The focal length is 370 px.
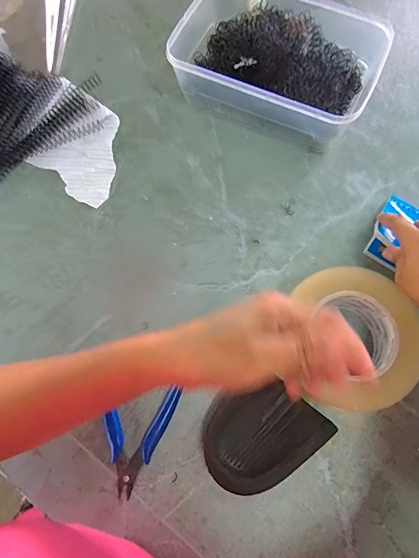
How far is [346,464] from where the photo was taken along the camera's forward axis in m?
0.335

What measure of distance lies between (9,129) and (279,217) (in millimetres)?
349

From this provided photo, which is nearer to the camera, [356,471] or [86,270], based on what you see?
[356,471]

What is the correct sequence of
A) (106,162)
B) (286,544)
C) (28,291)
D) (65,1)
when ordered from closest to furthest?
(286,544)
(28,291)
(106,162)
(65,1)

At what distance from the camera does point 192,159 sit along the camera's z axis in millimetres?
454

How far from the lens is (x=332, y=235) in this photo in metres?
0.416

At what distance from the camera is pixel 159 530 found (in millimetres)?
328

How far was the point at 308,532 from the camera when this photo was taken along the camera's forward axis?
1.054 ft

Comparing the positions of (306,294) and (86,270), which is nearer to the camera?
(306,294)

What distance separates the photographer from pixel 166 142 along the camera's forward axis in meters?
0.465

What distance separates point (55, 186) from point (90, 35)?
25.8 cm

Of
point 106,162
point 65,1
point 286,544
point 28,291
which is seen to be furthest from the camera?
point 65,1

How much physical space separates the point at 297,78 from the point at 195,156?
14.8cm

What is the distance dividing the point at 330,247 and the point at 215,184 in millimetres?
154

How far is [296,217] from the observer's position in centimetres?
42.4

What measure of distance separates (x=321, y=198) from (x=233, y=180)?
106 mm

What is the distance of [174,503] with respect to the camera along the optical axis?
0.334m

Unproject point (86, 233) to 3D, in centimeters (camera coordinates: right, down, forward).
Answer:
(-14.2, -5.3, 42.6)

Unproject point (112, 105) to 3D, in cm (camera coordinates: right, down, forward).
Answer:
(-12.6, -22.6, 48.5)

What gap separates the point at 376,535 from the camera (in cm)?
31.7

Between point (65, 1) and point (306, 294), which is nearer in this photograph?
point (306, 294)

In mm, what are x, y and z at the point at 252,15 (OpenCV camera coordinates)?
(54, -325, 459)

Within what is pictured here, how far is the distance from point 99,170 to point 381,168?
34.3 cm
